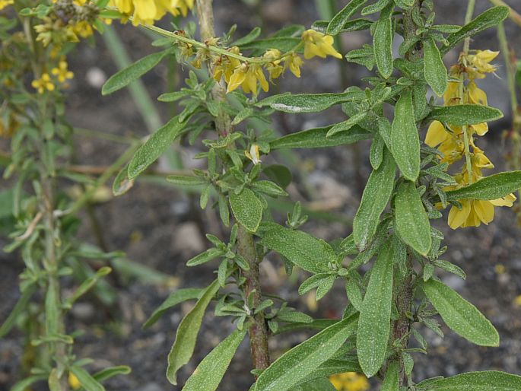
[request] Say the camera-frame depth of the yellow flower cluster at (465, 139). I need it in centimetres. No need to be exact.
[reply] 44 centimetres.
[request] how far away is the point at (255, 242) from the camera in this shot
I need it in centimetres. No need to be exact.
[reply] 47 centimetres.
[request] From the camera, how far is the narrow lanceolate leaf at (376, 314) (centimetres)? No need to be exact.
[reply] 43 centimetres.
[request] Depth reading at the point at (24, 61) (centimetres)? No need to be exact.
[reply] 57 centimetres.
